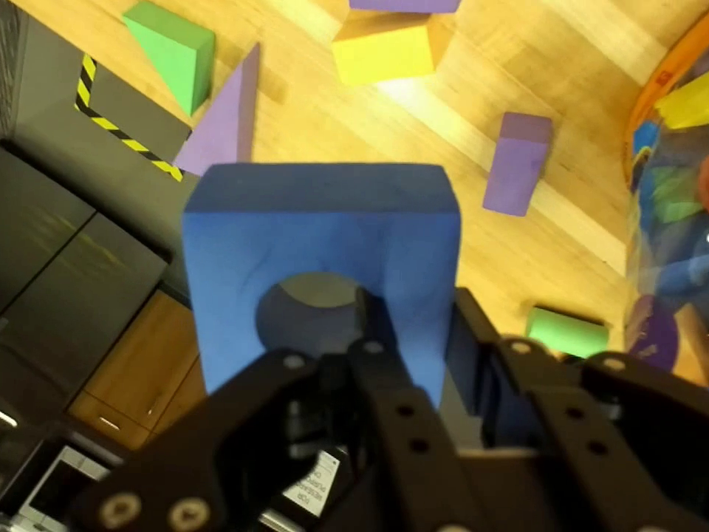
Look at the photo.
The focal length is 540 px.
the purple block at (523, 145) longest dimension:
8.1 cm
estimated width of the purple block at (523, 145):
3.7 cm
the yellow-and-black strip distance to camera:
192.1 cm
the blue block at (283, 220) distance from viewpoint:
14.5 cm
